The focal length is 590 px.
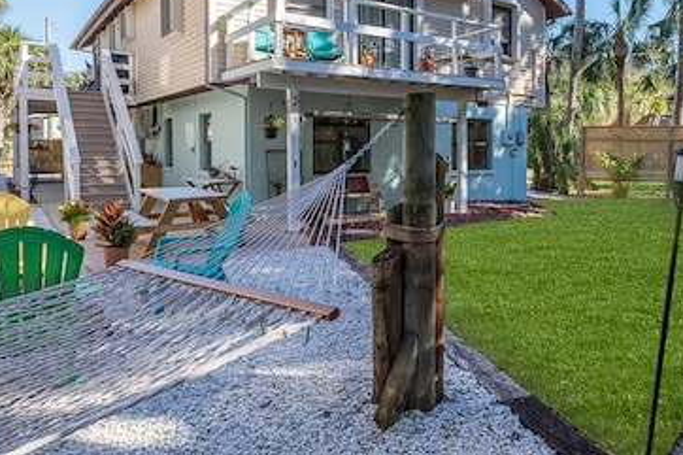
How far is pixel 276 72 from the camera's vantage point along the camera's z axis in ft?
27.7

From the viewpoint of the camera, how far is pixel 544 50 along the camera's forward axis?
13946mm

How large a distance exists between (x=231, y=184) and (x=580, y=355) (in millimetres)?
7077

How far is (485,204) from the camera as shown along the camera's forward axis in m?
12.3

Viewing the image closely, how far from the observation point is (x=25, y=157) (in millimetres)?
11230

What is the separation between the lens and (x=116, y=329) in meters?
3.06

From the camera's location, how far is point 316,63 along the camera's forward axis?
8355 mm

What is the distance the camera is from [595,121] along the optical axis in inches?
946

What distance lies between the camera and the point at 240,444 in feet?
9.92

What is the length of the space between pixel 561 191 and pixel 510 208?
4.67 meters

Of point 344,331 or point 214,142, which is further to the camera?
point 214,142

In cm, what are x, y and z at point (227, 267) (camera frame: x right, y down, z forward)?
(-112, 38, 600)

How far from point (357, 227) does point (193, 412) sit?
598 cm

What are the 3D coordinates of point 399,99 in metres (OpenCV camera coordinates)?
(1.08, -2.40, 10.90)

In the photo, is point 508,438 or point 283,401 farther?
point 283,401

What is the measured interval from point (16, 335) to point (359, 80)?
23.5 ft

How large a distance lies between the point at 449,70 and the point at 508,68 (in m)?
2.58

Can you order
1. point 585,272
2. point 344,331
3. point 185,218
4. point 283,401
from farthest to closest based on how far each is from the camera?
1. point 185,218
2. point 585,272
3. point 344,331
4. point 283,401

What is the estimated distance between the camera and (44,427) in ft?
7.43

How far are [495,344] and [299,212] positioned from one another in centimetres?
193

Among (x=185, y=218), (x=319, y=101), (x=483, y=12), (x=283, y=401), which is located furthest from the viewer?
(x=483, y=12)

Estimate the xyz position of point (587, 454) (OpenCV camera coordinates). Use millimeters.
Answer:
(1131, 1032, 2726)

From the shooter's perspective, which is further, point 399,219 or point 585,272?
point 585,272
